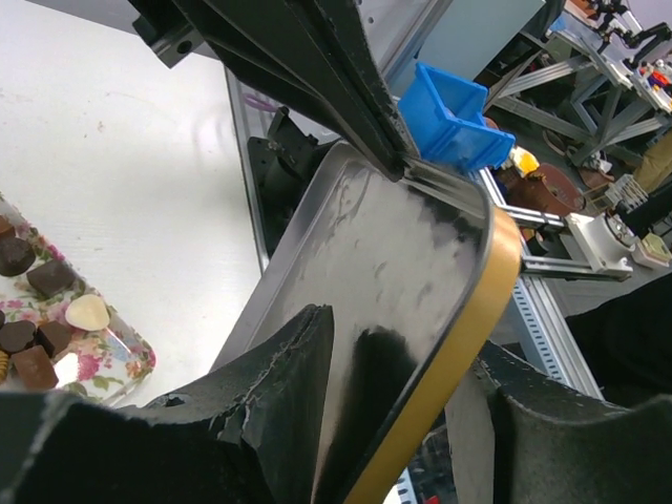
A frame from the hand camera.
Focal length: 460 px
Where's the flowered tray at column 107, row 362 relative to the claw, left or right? Left
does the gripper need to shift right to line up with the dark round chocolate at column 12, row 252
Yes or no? No
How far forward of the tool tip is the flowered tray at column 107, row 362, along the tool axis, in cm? 10.1 cm
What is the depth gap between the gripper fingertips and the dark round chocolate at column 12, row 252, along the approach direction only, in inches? 6.8 in
